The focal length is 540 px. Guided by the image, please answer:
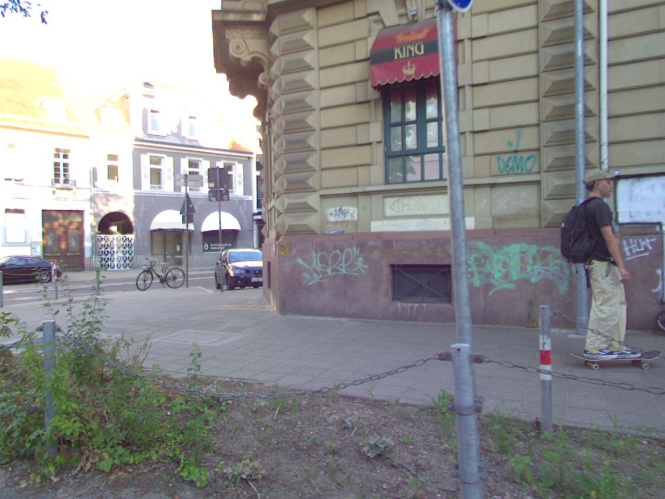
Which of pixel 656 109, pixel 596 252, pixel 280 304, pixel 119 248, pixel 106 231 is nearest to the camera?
pixel 596 252

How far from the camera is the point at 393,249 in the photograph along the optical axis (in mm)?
8119

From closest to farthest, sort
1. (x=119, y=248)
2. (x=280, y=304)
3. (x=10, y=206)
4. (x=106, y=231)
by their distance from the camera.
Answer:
(x=280, y=304) < (x=10, y=206) < (x=119, y=248) < (x=106, y=231)

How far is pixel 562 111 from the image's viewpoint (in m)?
7.21

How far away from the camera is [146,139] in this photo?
113 feet

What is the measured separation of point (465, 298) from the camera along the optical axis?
769 centimetres

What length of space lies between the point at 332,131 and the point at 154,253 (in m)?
31.1

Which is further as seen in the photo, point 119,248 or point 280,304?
point 119,248

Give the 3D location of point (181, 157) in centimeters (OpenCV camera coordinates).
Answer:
(-1049, -621, 3639)

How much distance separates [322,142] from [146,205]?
93.5 ft

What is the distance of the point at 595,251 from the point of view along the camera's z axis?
528 cm

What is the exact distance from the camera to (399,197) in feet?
27.0

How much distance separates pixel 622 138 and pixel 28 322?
972cm

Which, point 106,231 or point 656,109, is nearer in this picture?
point 656,109

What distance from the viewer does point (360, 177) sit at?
331 inches

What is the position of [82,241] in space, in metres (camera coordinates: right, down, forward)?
(-15.38, -0.49, 31.71)

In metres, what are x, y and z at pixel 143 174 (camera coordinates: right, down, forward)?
(-12.46, -4.79, 34.32)

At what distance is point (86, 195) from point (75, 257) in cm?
374

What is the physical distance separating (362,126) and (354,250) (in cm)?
187

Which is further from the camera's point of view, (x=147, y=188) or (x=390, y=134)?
(x=147, y=188)

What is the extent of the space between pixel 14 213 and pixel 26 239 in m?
1.54

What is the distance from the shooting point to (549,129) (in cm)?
732

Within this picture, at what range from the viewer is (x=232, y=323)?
8199 mm
